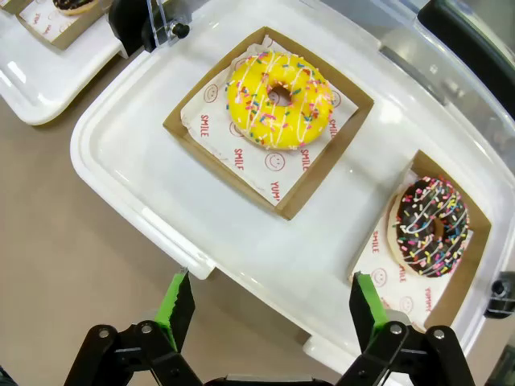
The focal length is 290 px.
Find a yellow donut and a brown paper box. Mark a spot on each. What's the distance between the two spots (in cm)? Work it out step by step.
Yellow donut: pixel (274, 126), depth ~ 23.2 cm
Brown paper box: pixel (444, 313), depth ~ 24.8 cm
Offset across the image ~ 25.6 cm
Depth offset = 24.8 - 23.2 = 1.6 cm
Distance = sqrt(offset across the image**2 + depth offset**2) = sqrt(25.6**2 + 1.6**2) = 25.6 cm
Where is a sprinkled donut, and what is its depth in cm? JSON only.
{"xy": [430, 207], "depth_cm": 22.9}
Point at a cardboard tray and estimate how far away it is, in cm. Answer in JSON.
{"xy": [295, 199], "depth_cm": 24.8}
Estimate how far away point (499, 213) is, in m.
0.284
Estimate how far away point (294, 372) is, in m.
0.242
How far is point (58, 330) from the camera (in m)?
0.220
